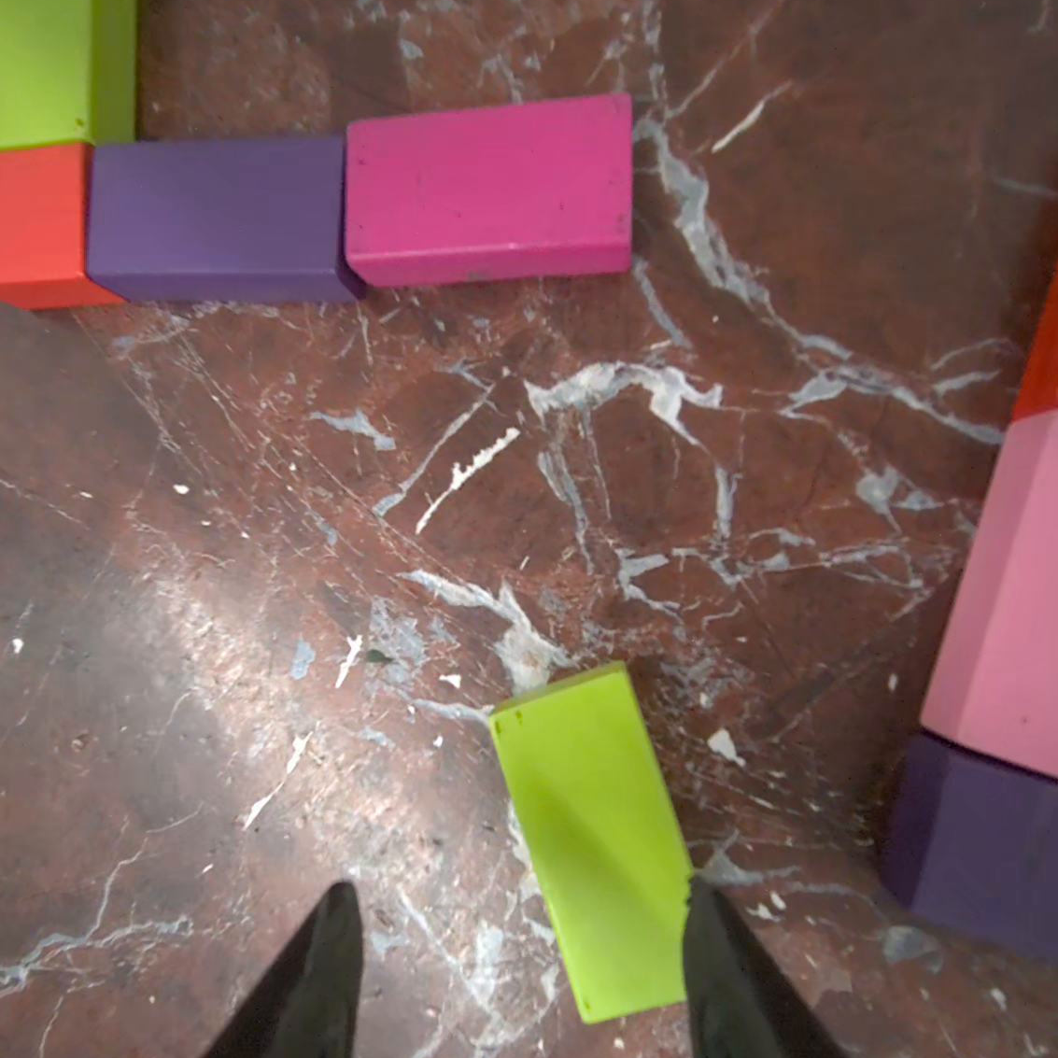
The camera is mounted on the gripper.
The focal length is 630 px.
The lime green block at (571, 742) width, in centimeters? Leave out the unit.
3
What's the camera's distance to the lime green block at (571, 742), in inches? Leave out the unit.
5
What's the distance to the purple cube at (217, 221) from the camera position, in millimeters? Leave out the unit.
139
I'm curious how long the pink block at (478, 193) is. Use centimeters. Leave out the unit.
6
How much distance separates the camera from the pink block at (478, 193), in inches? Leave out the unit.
5
